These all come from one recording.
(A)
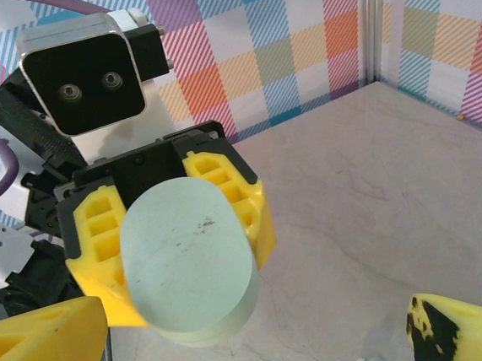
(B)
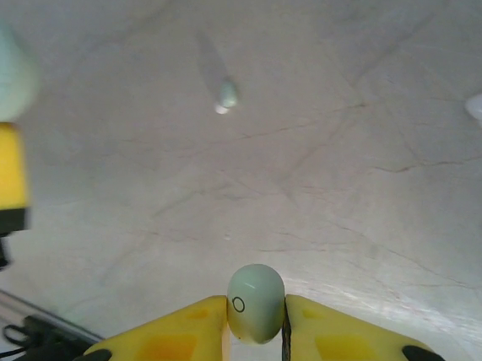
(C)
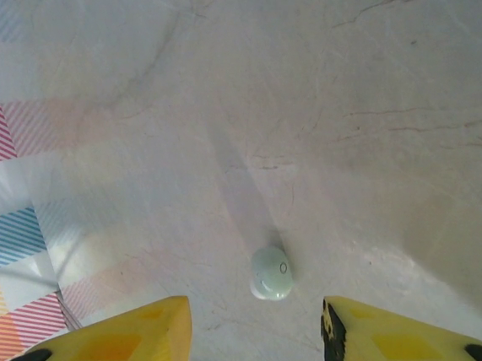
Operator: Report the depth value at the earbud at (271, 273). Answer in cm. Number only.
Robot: 13.0
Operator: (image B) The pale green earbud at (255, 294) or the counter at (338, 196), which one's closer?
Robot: pale green earbud
